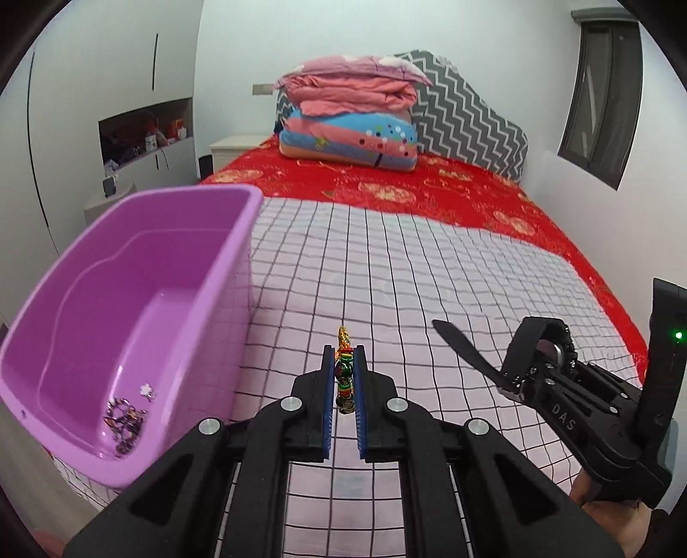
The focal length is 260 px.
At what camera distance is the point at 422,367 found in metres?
0.37

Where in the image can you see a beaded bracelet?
[344,378]

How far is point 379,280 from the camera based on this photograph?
0.51 metres

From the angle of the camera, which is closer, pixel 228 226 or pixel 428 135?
pixel 228 226

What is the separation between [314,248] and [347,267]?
8.7 centimetres

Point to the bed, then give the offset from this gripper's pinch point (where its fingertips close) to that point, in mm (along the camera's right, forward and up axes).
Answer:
(387, 275), offset (87, 395, 58)

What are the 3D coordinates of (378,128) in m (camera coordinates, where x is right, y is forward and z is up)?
(0.148, 0.979, 0.680)

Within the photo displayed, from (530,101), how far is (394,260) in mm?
2019

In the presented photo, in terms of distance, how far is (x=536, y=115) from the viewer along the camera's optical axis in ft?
4.27

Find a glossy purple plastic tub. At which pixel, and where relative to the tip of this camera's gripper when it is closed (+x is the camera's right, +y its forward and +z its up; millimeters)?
(129, 275), offset (-342, 186, 53)

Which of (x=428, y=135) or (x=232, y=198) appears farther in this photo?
(x=428, y=135)

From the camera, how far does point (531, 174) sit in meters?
1.61

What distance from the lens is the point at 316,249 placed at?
0.56 metres

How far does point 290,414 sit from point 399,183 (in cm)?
110.3

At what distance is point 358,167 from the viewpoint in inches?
44.00

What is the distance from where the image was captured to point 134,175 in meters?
1.25

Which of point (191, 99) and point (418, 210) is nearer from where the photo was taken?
point (418, 210)

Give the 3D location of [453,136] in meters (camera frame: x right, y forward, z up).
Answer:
(0.750, 1.483, 1.031)

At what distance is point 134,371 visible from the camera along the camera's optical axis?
0.28 metres

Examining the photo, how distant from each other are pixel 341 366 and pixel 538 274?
0.79 m
